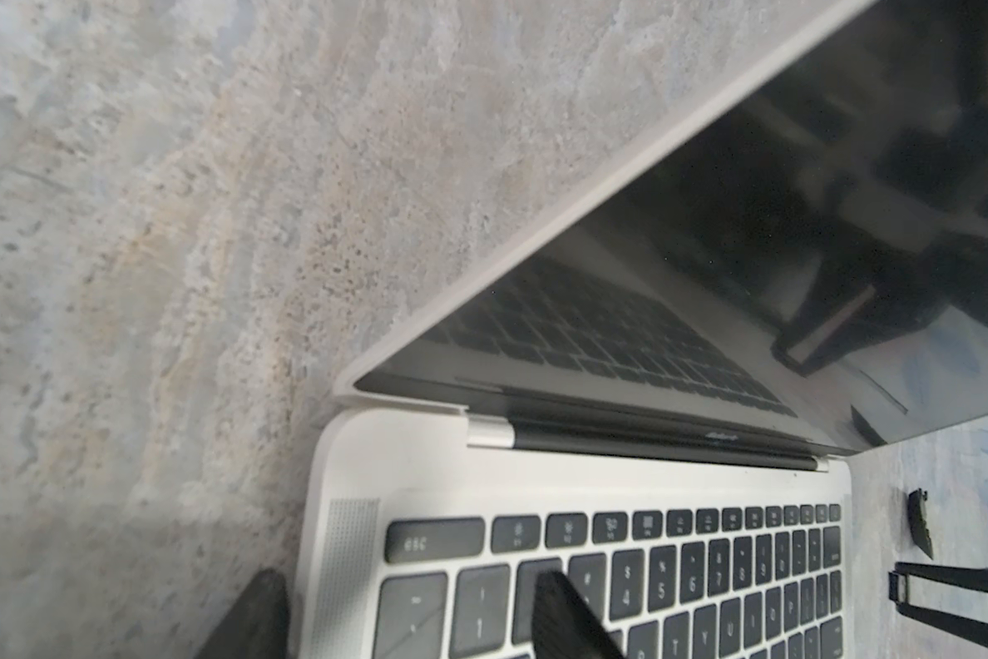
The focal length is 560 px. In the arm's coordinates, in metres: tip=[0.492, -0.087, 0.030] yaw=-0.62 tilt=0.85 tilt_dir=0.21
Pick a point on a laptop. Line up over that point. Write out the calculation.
Laptop: at (982, 98)
Where the gripper would land: (389, 577)
Gap right in the image ≈ 0.019 m
Gap up in the image ≈ 0.063 m
Image right, in the arm's axes = (cos(yaw), sin(yaw)) = (cos(-0.62), sin(-0.62)) = (0.814, -0.581)
Image up, in the arm's axes = (-sin(yaw), cos(yaw)) = (0.581, 0.814)
Move = gap right × image right + gap up × image up = 0.019 × (0.814, -0.581) + 0.063 × (0.581, 0.814) = (0.052, 0.040) m
Target = tip + move = (0.492, -0.087) + (0.052, 0.040) = (0.544, -0.047) m
Distance to move = √(0.052² + 0.040²) = 0.066 m
Lined up to begin with (within 0.02 m)? 0.066 ≥ 0.02, so no
